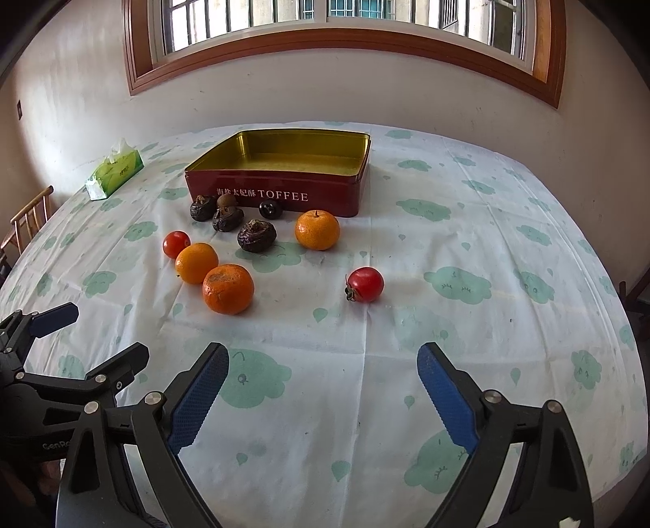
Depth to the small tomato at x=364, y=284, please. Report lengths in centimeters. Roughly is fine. 19 centimeters
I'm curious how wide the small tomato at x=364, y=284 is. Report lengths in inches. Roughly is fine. 1 inch
